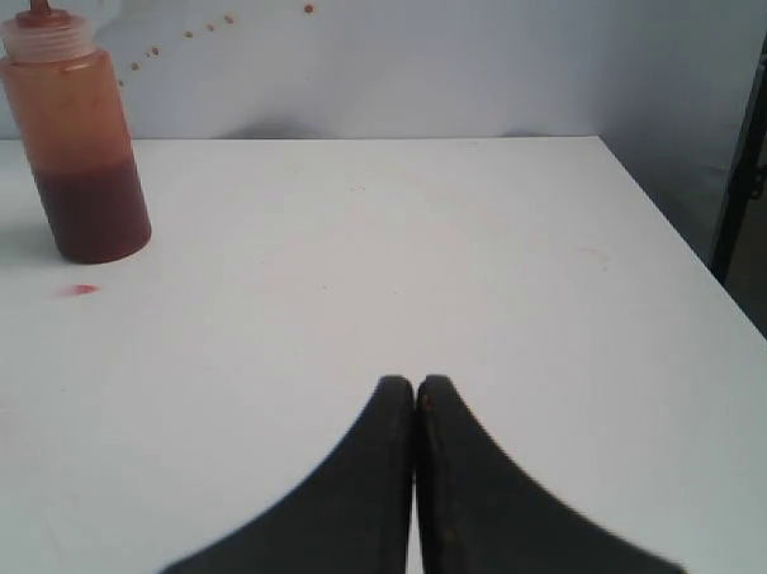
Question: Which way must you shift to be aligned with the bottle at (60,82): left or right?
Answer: left

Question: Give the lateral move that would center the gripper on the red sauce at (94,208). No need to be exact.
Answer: 21 centimetres left

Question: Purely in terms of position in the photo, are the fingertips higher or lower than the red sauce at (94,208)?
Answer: lower

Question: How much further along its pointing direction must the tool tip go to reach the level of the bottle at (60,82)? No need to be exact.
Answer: 30 centimetres

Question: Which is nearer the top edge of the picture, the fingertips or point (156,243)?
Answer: point (156,243)

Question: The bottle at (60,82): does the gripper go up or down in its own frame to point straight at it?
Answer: up

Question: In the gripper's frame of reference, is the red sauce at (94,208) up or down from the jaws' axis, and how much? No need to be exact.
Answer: 3 centimetres down

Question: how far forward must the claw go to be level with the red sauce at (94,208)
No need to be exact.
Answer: 32 centimetres

